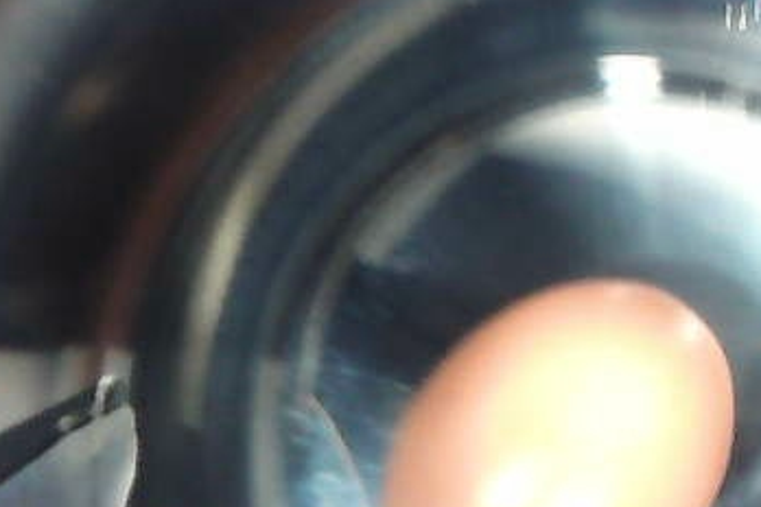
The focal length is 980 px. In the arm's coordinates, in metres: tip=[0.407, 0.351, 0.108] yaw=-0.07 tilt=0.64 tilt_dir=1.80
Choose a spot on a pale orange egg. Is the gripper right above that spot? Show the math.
Pale orange egg: at (563, 460)
Where the gripper would land: (481, 405)
Offset right in the image ~ 0.012 m
Offset up in the image ~ -0.007 m
Image right, in the arm's axes = (cos(yaw), sin(yaw)) = (cos(-0.07), sin(-0.07)) = (0.998, -0.070)
Image up, in the arm's axes = (-sin(yaw), cos(yaw)) = (0.070, 0.998)
Move = offset right * image right + offset up * image up = 0.012 * (0.998, -0.070) + (-0.007) * (0.070, 0.998) = (0.011, -0.008) m
Target = tip + move = (0.407, 0.351) + (0.011, -0.008) = (0.418, 0.343) m
Length of the move = sqrt(0.011**2 + (-0.008)**2) = 0.014 m
Lined up (within 0.02 m)? 0.014 < 0.02, so yes
